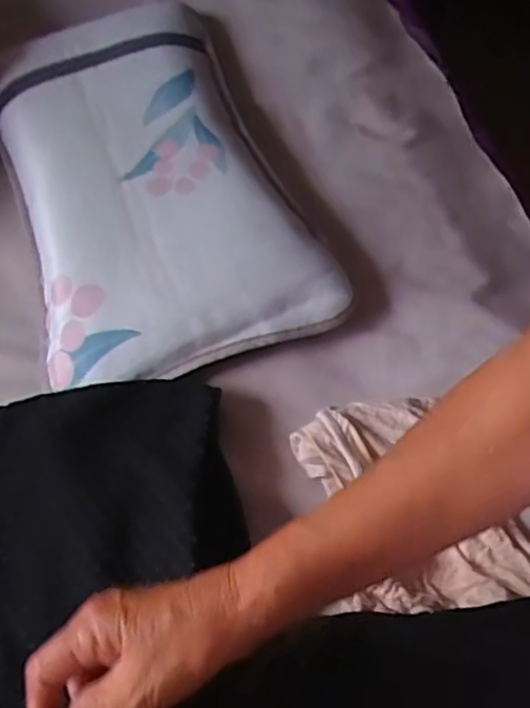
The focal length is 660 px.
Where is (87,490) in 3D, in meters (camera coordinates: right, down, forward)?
(-0.123, 0.094, 0.455)

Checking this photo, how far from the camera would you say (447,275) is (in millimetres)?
594

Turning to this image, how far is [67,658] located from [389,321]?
370 mm

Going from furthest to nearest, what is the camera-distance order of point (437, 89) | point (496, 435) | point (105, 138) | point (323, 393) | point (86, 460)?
point (437, 89) → point (105, 138) → point (323, 393) → point (86, 460) → point (496, 435)

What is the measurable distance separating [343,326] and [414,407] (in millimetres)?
95

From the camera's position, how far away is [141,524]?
0.437m

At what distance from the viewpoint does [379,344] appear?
55.8 cm

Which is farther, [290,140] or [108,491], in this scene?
[290,140]

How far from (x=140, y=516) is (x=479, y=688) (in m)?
0.241

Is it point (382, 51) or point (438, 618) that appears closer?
point (438, 618)

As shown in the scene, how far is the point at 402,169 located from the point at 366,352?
22.1cm

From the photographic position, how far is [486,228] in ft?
2.085

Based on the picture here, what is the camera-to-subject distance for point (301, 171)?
0.644 metres

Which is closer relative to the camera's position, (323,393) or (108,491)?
(108,491)

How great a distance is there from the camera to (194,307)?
0.527 meters

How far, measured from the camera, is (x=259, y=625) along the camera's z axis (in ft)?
0.992

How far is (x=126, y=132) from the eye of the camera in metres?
0.627

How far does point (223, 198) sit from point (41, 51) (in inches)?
12.12

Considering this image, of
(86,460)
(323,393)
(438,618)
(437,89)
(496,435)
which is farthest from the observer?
(437,89)

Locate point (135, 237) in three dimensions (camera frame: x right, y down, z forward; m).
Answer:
(-0.108, -0.097, 0.562)

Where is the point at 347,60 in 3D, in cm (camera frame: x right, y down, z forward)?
(8.8, -31.0, 71.8)

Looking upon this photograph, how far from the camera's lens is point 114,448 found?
472 millimetres

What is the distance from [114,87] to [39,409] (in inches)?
13.09
